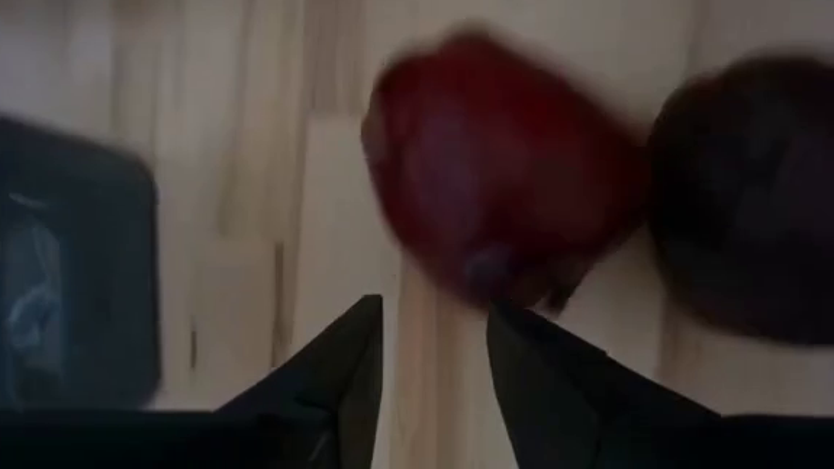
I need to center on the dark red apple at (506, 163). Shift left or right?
From what I can see, right.
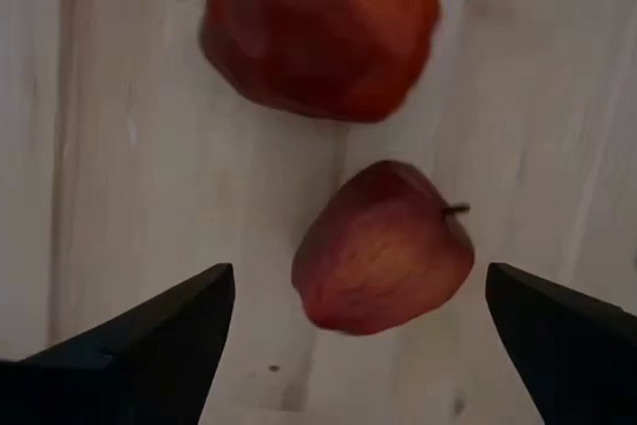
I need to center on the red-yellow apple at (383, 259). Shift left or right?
From what I can see, right.
